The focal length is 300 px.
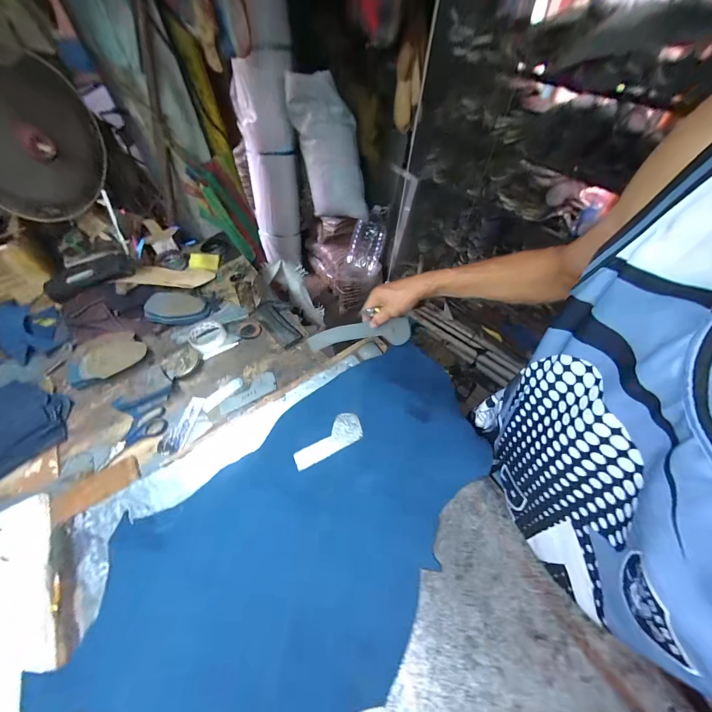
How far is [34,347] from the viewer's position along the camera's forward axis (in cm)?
73.0

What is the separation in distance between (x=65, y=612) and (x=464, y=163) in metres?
1.740

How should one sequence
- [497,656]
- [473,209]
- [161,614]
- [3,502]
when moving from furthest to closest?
1. [473,209]
2. [3,502]
3. [161,614]
4. [497,656]

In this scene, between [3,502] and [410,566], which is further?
[3,502]

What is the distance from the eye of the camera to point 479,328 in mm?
1719

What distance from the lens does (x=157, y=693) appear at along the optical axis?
0.377 m

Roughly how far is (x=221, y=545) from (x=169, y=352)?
500mm

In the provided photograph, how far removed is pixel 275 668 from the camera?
0.392 meters

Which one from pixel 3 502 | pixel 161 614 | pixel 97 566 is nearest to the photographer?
pixel 161 614

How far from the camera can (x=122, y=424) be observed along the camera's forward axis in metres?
0.636

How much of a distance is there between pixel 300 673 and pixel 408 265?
191.2 centimetres

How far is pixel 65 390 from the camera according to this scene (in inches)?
27.55

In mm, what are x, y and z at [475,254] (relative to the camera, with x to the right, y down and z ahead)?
(631, -537, 1586)

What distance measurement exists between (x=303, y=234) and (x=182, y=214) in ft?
3.931

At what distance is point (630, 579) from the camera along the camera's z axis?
0.822 feet

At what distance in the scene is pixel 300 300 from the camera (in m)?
1.145

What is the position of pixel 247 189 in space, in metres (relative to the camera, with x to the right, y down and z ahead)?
(-0.827, -1.269, 2.273)

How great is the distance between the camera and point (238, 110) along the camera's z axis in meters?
1.599

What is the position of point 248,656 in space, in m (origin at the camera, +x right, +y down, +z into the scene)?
(-0.143, 0.402, 0.399)

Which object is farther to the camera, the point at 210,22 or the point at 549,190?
the point at 549,190

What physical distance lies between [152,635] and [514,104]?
73.96 inches

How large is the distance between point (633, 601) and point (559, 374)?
0.192 m

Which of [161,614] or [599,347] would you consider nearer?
[599,347]
